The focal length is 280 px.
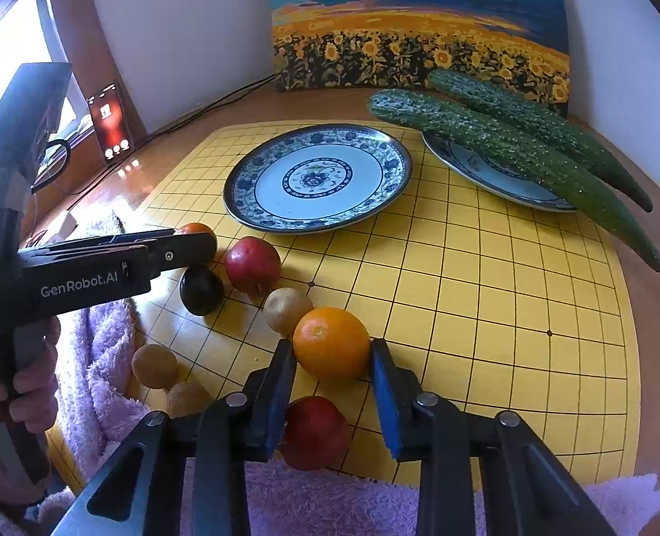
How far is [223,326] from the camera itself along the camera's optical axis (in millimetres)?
150

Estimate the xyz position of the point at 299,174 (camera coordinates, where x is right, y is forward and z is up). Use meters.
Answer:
(-0.025, 0.219, 0.076)

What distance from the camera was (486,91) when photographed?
0.203 meters

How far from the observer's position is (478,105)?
0.220 m

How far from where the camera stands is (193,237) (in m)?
0.146

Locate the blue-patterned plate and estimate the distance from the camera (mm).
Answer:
[317,177], 213 mm

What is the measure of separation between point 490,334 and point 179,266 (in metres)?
0.170

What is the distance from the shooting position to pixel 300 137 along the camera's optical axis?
0.249 m

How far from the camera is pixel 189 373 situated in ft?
0.442

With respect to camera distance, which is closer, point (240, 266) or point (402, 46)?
point (240, 266)

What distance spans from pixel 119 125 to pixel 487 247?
0.601 metres

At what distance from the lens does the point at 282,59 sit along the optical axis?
36.8cm

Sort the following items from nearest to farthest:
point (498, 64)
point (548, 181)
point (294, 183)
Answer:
point (548, 181) < point (294, 183) < point (498, 64)

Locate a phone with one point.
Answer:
[111,121]

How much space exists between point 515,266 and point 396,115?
154 millimetres

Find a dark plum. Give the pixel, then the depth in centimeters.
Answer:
(201,291), 14.0 centimeters

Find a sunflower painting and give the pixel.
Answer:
[419,30]

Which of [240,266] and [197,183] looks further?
[197,183]

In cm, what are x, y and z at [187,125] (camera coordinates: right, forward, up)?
(-25.4, 40.5, 25.5)

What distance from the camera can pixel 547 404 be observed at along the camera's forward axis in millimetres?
95

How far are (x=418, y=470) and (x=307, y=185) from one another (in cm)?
19.8
